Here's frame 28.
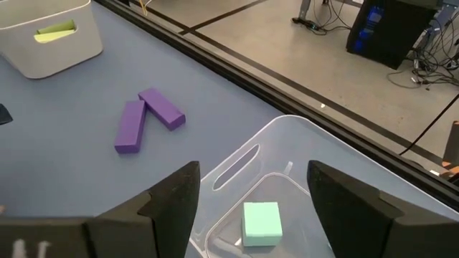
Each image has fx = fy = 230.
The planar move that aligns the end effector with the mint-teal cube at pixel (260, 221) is 14 mm to the right and 84 mm down.
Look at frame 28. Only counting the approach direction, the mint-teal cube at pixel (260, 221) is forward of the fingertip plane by 58 mm.
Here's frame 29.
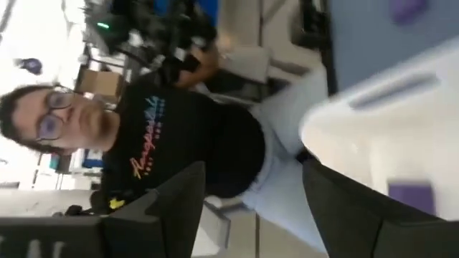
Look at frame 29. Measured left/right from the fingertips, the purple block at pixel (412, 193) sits 136 mm to the right.
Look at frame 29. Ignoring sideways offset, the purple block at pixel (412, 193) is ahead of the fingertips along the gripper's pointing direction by 59 mm.
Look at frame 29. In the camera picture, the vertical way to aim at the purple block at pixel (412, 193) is down.
